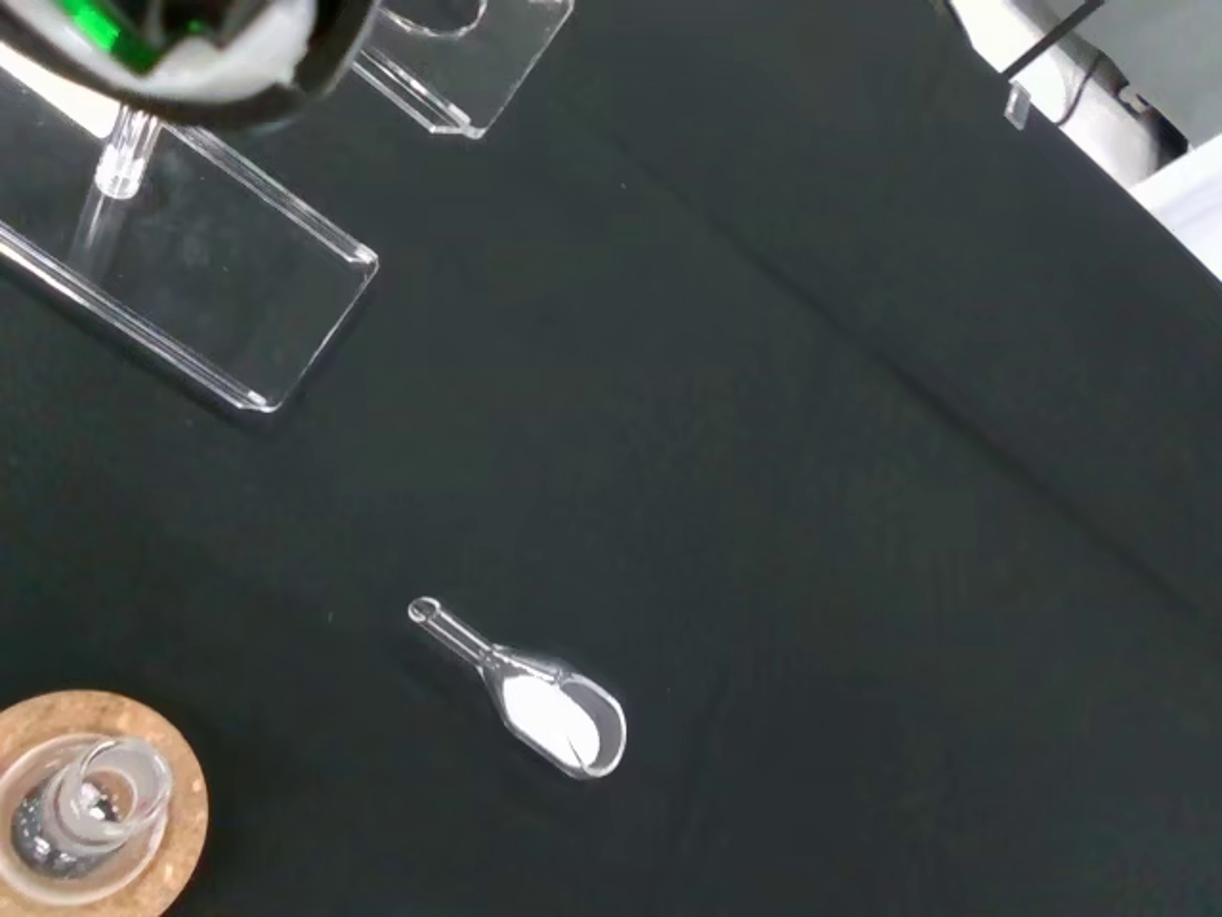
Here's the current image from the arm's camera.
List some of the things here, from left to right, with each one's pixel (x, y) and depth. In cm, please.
- clear acrylic stand: [170, 237]; 47.2 cm
- clear acrylic stand: [459, 81]; 58.5 cm
- clear glass scoop: [558, 711]; 48.4 cm

